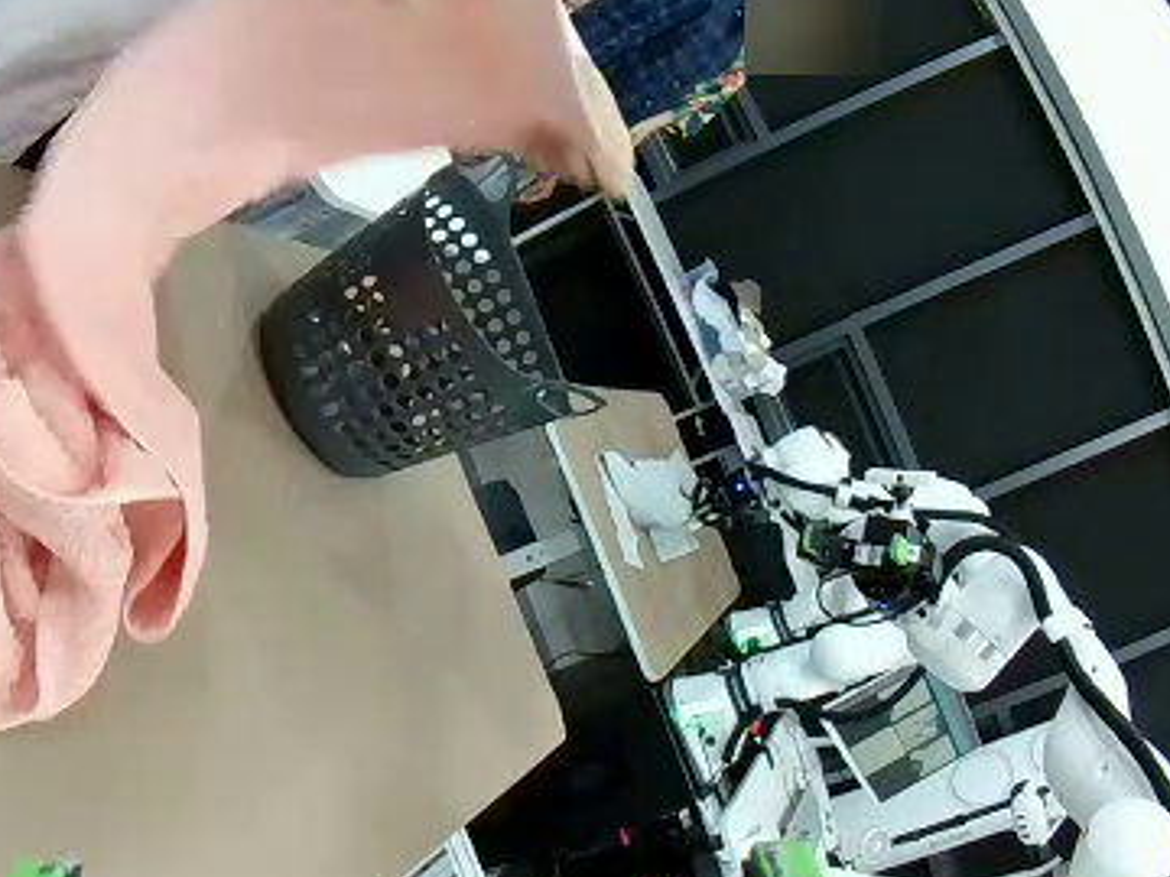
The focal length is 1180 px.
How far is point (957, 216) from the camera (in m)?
4.115
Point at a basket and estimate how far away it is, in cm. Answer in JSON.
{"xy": [404, 349], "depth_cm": 93.9}
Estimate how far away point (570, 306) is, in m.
4.791
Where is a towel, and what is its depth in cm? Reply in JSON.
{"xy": [14, 339], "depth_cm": 64.1}
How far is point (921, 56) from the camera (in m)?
4.036
